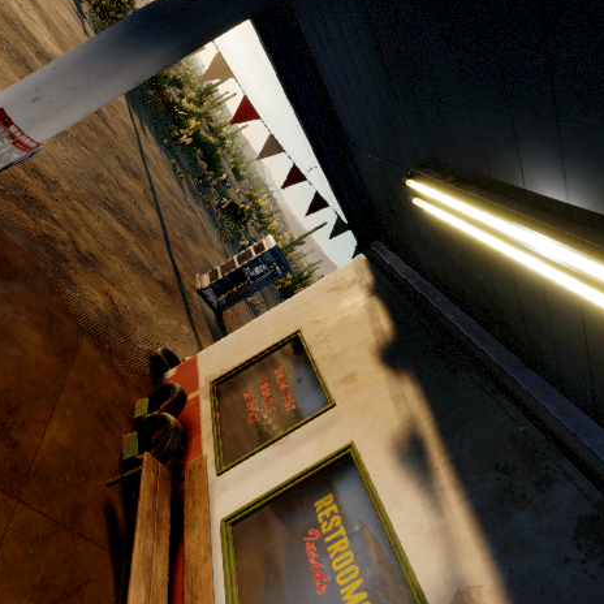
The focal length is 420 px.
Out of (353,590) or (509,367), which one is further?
(509,367)

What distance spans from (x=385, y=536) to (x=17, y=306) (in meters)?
4.64

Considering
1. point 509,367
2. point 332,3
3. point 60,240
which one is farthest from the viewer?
point 60,240

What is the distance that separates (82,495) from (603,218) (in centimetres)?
482

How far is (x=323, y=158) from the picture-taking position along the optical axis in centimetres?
587

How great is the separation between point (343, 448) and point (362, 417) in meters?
0.41

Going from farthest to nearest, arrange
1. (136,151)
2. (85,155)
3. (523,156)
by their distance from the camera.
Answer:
(136,151)
(85,155)
(523,156)

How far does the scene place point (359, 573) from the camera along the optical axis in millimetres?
3261

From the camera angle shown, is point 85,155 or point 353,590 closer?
point 353,590

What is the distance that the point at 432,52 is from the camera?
2.45m

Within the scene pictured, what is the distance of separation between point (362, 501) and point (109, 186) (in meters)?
9.68

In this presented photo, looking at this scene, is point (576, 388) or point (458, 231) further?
point (458, 231)

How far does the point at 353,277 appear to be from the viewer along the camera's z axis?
6549 millimetres

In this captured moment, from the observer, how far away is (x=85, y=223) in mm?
7999

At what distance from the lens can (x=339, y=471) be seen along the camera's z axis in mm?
4069

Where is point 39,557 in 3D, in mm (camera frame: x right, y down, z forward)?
(-2092, 2057, 3416)

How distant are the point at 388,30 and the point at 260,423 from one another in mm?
4194

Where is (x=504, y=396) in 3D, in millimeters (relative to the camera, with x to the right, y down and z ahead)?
(1891, 883, 3744)

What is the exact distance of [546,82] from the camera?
1765mm

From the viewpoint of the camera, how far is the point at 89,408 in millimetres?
5067

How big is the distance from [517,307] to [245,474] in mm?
3268

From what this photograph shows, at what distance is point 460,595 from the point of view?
9.11 feet

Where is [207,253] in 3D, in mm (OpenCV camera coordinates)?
(-3842, -1983, 17541)
